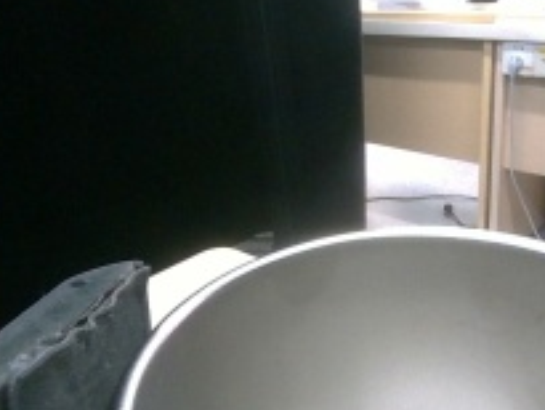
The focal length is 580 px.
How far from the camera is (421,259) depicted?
4.72 inches

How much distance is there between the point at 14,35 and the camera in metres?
1.041

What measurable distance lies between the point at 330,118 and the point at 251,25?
282mm

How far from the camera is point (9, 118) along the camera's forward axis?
41.42 inches

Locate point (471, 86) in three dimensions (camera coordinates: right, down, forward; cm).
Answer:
(55.5, -32.9, 156.8)

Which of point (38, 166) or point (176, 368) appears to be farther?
point (38, 166)

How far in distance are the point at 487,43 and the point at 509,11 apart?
3.90 inches

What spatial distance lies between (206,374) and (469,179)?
2.430 m

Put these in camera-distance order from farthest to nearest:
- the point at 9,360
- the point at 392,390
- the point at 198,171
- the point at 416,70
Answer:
the point at 416,70 → the point at 198,171 → the point at 392,390 → the point at 9,360

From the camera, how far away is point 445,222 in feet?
6.741

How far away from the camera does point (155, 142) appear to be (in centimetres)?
126.8

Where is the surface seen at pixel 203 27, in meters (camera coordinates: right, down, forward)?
(-0.143, -0.380, 1.309)

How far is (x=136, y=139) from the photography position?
4.058ft

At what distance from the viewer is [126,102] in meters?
1.204

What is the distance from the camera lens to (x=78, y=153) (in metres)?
1.148

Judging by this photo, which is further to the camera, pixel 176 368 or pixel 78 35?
pixel 78 35

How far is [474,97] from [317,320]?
1589 millimetres

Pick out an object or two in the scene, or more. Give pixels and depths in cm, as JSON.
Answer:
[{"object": "bowl", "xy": [429, 406], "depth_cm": 12.3}]
